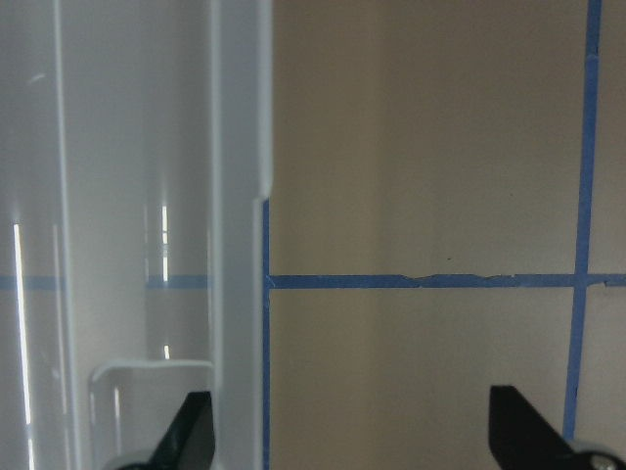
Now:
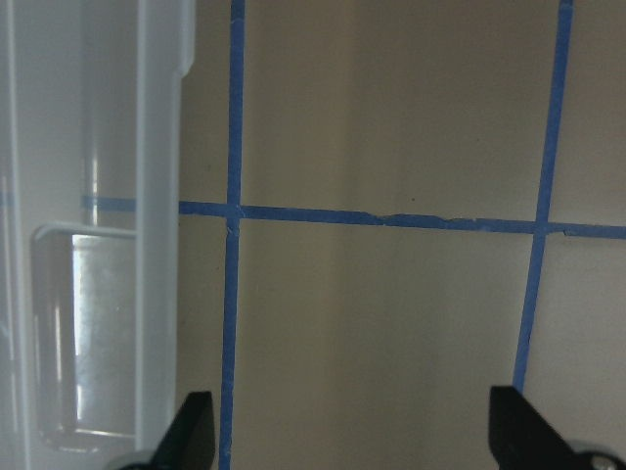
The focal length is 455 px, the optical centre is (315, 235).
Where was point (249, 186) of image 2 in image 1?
[279, 255]
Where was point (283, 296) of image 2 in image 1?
[318, 367]
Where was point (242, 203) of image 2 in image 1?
[271, 273]
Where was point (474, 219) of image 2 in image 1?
[513, 275]
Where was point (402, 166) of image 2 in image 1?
[436, 226]
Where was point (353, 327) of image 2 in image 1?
[393, 395]
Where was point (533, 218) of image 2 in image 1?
[572, 271]
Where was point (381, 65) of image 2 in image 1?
[409, 125]
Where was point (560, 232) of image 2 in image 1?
[601, 283]
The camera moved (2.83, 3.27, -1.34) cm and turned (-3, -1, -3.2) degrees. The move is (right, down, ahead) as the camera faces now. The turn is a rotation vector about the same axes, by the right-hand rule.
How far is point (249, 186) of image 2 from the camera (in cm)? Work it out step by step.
Same point in image 1: (279, 255)
Lens distortion: small
Corrected for the turn = (279, 255) rotated by (3, 1, 3.2) degrees = (287, 229)
Shift in y = 229 − 186 = 43 px
Pixels from centre = 229 − 235 = -6 px
Depth = (focal length × move down − pixels from centre × move ahead) ÷ shift = (455 × 3.27 − (-6) × (-1.34)) ÷ 43 = (1487.85 − 8.04) ÷ 43 = 1479.81 ÷ 43 = 34.4 cm
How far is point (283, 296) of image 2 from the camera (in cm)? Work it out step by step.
Same point in image 1: (318, 367)
Lens distortion: small
Corrected for the turn = (318, 367) rotated by (3, 1, 3.2) degrees = (319, 342)
Shift in y = 342 − 296 = 46 px
Pixels from centre = 342 − 235 = 107 px
Depth = (focal length × move down − pixels from centre × move ahead) ÷ shift = (455 × 3.27 − 107 × (-1.34)) ÷ 46 = (1487.85 − (-143.38)) ÷ 46 = 1631.23 ÷ 46 = 35.5 cm
